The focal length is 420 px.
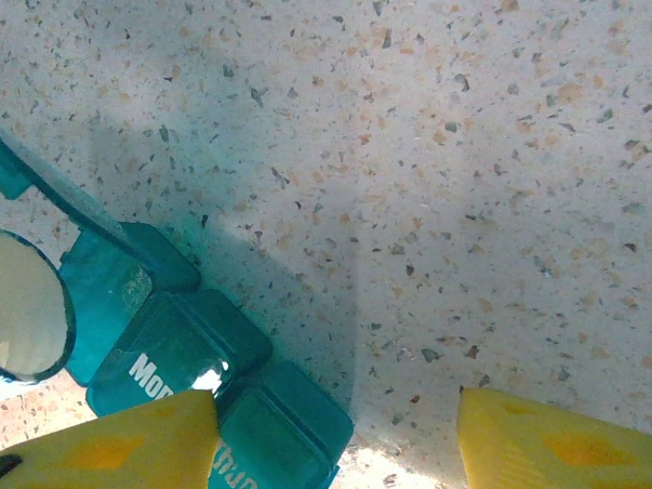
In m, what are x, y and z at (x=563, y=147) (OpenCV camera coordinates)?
(0.053, -0.021, 0.093)

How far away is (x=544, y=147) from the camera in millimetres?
94

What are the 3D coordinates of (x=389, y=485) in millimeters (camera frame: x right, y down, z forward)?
(16, 61, 105)

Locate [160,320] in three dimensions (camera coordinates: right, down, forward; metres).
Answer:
(-0.039, 0.018, 0.100)

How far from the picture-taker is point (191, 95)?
12.3cm

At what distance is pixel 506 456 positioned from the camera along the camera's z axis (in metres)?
0.069

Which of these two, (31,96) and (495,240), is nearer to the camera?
(495,240)

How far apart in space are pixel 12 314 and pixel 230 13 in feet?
0.307

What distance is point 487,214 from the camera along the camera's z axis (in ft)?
0.322

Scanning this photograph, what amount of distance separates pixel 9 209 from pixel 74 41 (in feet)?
0.201

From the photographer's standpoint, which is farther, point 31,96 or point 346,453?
point 31,96

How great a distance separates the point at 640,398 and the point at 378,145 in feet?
0.266

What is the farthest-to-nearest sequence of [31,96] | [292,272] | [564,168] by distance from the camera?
[31,96], [292,272], [564,168]

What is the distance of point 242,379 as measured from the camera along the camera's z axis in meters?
0.099

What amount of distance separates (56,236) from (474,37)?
13.8cm

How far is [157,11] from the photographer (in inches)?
5.02

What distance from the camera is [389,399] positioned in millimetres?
105

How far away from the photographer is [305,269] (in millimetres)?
112

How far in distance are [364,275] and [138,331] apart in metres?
0.056

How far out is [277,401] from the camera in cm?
9.6

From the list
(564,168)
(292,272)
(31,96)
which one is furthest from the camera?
(31,96)

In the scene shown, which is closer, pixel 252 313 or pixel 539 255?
pixel 539 255

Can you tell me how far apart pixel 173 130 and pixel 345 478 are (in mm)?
108
